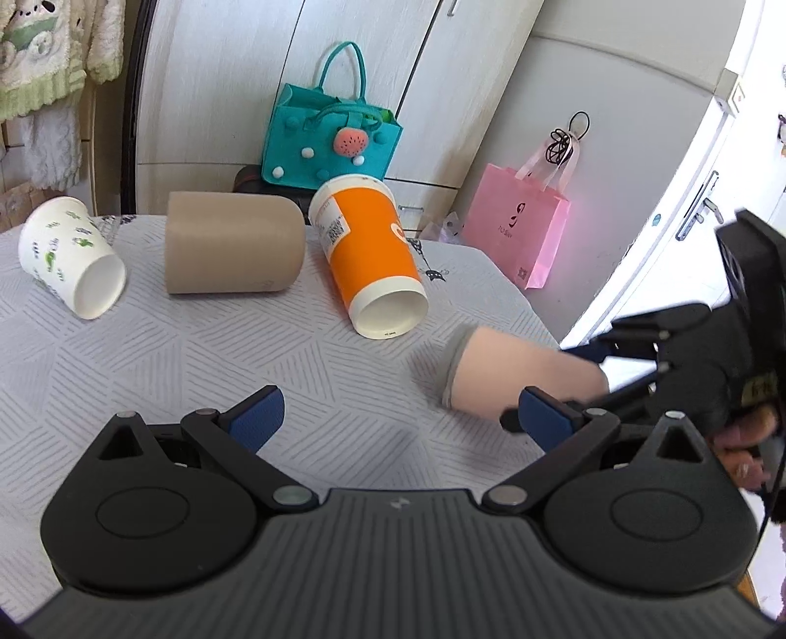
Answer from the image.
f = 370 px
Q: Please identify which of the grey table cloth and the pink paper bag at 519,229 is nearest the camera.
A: the grey table cloth
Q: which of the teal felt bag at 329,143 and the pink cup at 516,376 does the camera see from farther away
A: the teal felt bag
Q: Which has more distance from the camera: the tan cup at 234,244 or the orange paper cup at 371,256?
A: the orange paper cup
